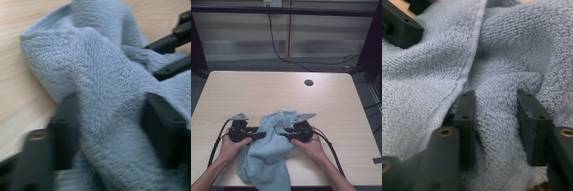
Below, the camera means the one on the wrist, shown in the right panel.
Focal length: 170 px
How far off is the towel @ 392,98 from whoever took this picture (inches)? around 4.1 inches
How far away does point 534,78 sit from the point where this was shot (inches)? around 4.5 inches
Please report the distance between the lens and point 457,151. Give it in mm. around 65 millimetres
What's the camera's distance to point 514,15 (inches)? around 4.5 inches
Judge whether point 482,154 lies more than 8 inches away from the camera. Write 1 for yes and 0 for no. 0
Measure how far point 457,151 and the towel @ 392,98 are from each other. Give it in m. around 0.061 metres
